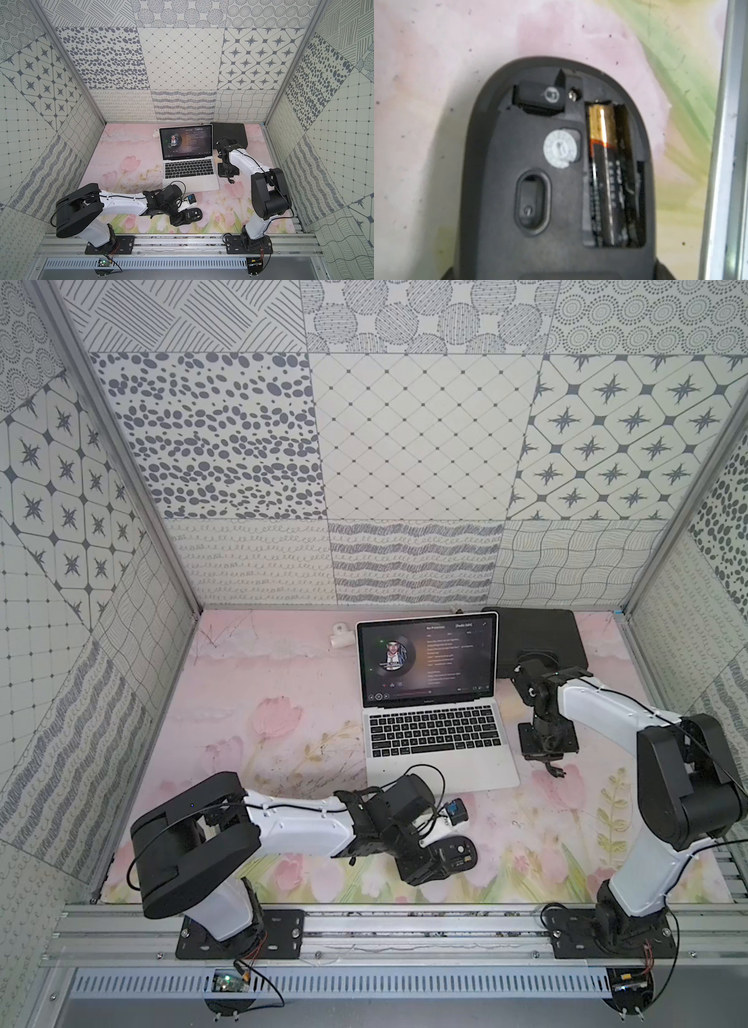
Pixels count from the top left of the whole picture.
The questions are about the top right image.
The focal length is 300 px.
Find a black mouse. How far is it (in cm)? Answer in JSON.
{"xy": [549, 205], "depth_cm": 8.0}
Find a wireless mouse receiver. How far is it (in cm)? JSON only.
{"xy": [538, 96], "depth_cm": 8.9}
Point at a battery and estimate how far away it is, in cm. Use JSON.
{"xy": [605, 172], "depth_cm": 8.9}
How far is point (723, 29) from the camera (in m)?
0.152
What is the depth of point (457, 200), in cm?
10.3
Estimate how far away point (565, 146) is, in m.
0.086
